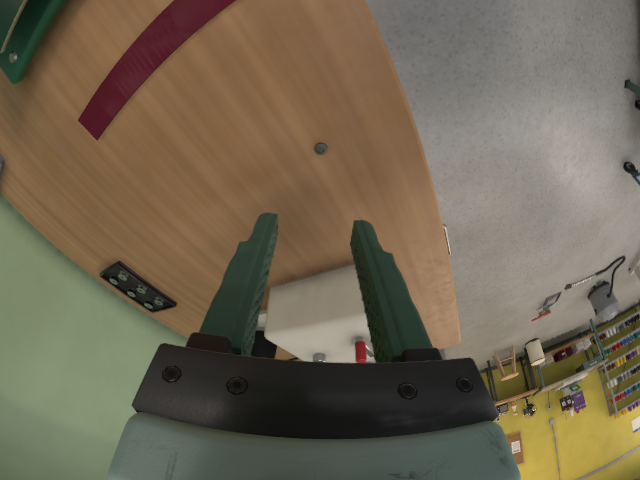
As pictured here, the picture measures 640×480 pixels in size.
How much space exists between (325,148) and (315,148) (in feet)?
0.034

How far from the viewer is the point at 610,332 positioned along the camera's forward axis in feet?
9.649

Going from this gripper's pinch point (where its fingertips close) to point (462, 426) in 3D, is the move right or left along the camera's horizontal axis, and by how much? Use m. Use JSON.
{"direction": "right", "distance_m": 0.034}

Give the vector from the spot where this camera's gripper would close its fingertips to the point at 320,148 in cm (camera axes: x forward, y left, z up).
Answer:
(11.6, -0.4, 8.9)

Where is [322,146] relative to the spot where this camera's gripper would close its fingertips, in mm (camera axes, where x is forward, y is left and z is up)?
(114, -6, 90)

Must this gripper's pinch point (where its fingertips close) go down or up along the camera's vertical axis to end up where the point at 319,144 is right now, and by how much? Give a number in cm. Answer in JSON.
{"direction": "up", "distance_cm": 9.2}

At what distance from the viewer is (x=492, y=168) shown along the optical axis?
124.8 cm

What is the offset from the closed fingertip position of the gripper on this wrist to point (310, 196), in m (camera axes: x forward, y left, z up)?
(0.168, 0.008, 0.046)

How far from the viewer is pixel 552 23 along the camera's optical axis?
2.129 ft

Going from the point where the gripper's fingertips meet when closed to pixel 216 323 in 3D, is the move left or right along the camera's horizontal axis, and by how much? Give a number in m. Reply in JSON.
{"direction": "left", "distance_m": 0.029}

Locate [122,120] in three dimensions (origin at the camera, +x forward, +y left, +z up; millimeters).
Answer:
(248, 225, 136)

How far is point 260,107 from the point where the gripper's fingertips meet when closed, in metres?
0.159

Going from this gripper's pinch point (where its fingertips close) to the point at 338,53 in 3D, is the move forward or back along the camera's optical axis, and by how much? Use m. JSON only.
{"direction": "forward", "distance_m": 0.044}

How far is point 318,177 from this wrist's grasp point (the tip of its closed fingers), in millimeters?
161

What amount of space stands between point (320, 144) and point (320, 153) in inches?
0.42

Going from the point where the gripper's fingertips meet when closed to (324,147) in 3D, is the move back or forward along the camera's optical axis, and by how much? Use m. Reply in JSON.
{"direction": "forward", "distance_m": 0.115}

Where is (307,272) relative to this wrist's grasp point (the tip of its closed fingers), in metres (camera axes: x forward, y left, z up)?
(0.282, 0.017, -0.058)

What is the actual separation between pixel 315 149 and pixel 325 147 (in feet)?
0.035

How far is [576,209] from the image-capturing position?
55.34 inches

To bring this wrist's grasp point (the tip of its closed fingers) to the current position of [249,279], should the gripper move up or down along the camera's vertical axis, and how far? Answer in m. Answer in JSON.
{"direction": "down", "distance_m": 0.021}
